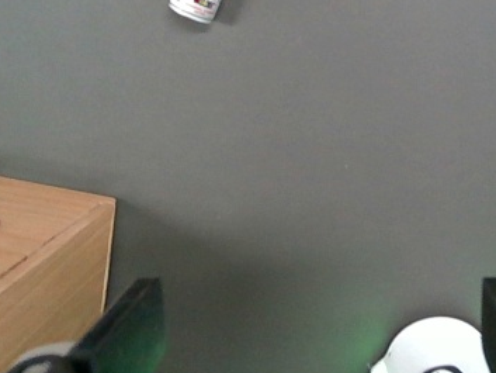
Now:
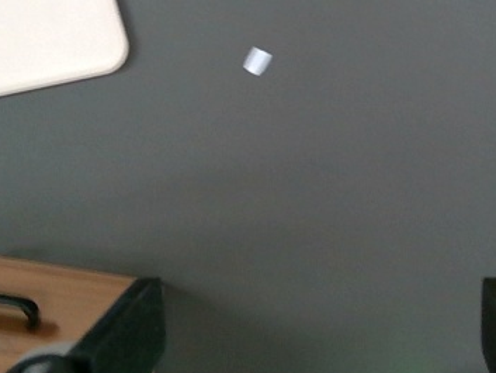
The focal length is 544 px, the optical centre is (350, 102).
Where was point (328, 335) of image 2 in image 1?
[283, 256]
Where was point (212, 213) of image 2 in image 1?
[165, 125]
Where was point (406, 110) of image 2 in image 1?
[360, 20]
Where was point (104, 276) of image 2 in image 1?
[58, 189]
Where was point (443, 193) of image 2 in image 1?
[399, 108]
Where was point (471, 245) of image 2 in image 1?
[429, 163]
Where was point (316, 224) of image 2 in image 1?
[270, 138]
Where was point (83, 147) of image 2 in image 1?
[36, 55]
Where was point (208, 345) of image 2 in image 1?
[162, 264]
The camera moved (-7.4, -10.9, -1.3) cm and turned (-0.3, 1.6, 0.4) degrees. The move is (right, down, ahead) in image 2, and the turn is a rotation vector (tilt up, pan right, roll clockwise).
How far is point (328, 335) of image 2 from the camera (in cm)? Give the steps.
Same point in image 1: (283, 256)
Lens distortion: small
With the camera's turn undone = (283, 256) rotated by (0.3, -1.6, -0.4) degrees = (269, 254)
Shift in y = 254 - 335 = -81 px
Pixels from centre = 254 - 102 = 152 px
Depth = (focal length · move down - pixels from centre · move ahead) / shift = (544 · (-10.9) - 152 · (-1.3)) / (-81) = (-5929.6 - (-197.6)) / (-81) = -5732 / (-81) = 70.8 cm
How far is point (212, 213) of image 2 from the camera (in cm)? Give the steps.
Same point in image 1: (165, 125)
Lens distortion: small
With the camera's turn undone = (165, 125) rotated by (0.3, -1.6, -0.4) degrees = (148, 124)
Shift in y = 124 - 213 = -89 px
Pixels from centre = 124 - 102 = 22 px
Depth = (focal length · move down - pixels from centre · move ahead) / shift = (544 · (-10.9) - 22 · (-1.3)) / (-89) = (-5929.6 - (-28.6)) / (-89) = -5901 / (-89) = 66.3 cm
